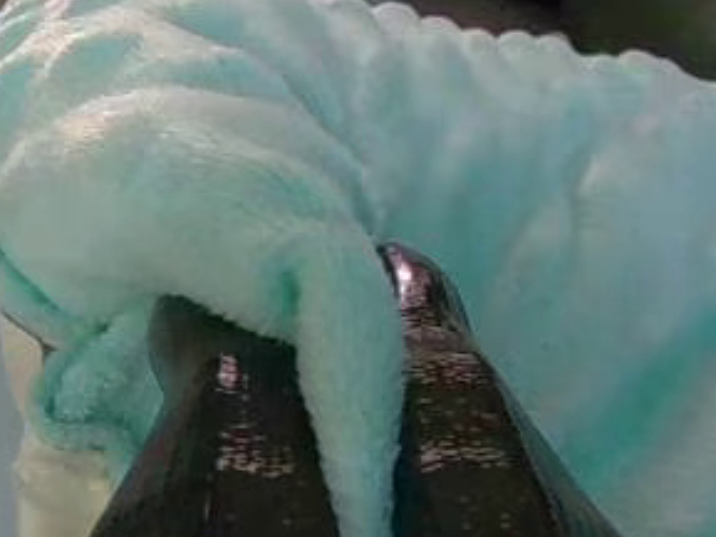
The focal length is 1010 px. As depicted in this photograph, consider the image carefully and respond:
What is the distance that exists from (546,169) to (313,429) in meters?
0.084

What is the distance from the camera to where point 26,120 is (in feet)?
0.373

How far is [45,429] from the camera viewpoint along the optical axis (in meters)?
0.115

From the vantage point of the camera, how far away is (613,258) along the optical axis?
13.4 cm

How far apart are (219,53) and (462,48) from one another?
0.054 metres

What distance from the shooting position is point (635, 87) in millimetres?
160

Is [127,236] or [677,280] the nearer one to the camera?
[127,236]

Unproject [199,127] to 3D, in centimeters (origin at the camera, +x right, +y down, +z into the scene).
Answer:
(-1.4, -1.3, 8.8)

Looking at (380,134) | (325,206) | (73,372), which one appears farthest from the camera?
(380,134)

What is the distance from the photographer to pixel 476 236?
131 mm

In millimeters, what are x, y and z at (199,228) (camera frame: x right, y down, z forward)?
(-13, -3, 80)

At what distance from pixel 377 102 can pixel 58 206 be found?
2.10 inches

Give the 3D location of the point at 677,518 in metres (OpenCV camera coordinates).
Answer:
(0.031, 0.025, 0.104)

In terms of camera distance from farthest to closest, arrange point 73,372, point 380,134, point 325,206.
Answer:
point 380,134, point 73,372, point 325,206

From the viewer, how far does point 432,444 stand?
0.216 feet

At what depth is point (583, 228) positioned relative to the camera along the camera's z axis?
136mm

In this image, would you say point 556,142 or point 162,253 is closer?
point 162,253

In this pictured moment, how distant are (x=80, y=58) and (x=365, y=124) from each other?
38 mm

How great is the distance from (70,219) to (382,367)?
0.040m

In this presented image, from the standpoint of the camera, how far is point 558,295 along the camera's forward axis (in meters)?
0.129

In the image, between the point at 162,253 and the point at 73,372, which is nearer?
the point at 162,253

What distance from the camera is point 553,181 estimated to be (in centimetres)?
14.1
